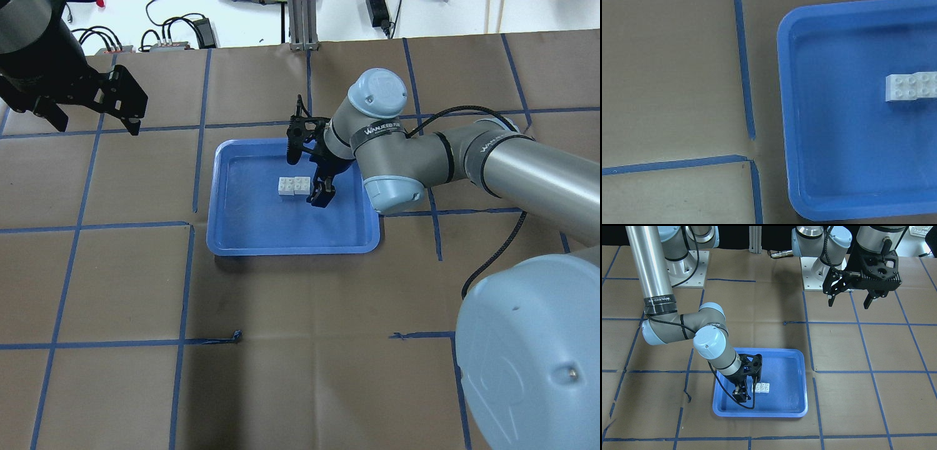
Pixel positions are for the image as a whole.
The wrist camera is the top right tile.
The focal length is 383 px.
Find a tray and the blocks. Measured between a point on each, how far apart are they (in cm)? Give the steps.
Tray: at (860, 159), depth ≈ 50.2 cm
Blocks: at (914, 87), depth ≈ 47.5 cm
Difference across the image ≈ 10.7 cm
Depth difference = 50.2 - 47.5 = 2.7 cm
Distance = √(difference across the image² + depth difference²) = √(10.7² + 2.7²) = 11.0 cm
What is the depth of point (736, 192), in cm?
51.1
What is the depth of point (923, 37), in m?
0.490
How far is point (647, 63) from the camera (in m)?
0.509
